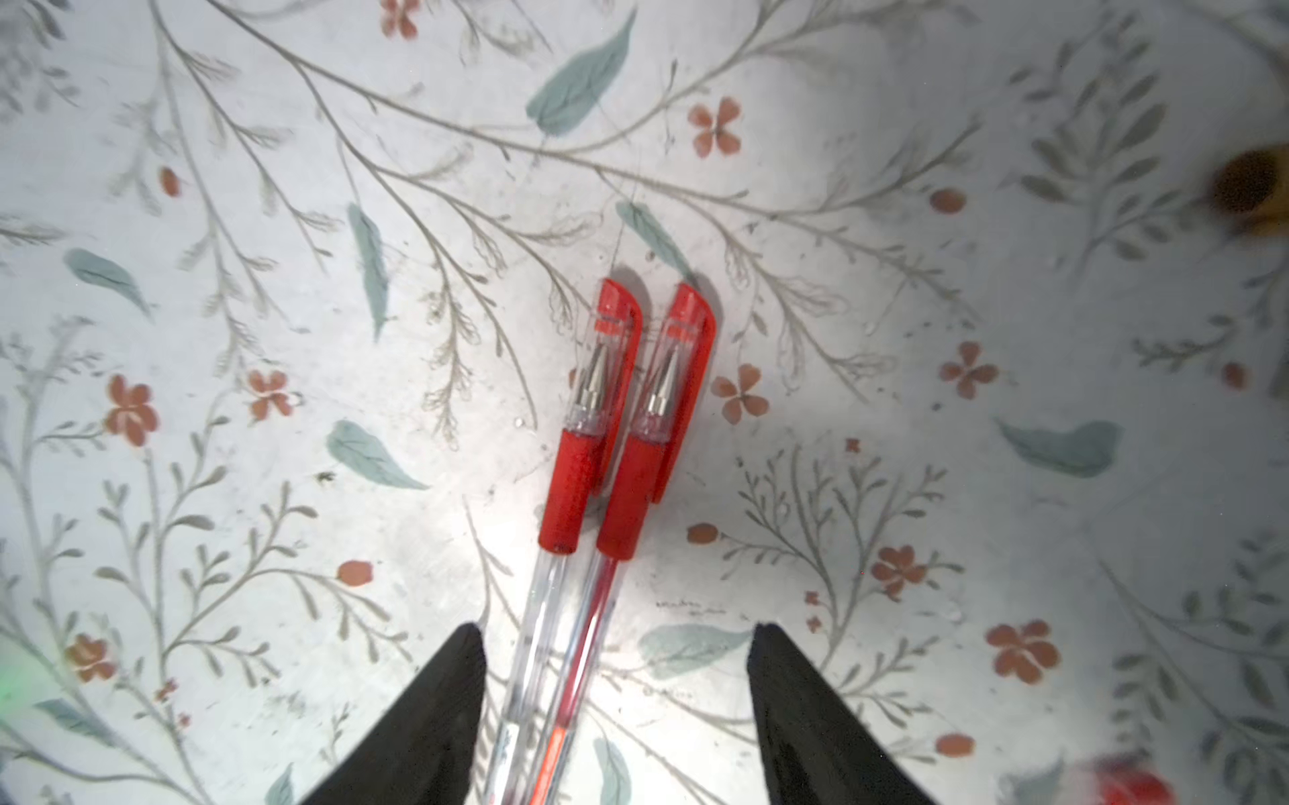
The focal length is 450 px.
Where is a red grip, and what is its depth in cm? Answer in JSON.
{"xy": [579, 448], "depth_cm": 11.2}
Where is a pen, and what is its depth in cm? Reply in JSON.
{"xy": [601, 384], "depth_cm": 11.3}
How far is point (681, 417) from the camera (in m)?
0.116
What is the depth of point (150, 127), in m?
0.127
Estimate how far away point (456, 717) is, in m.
0.071
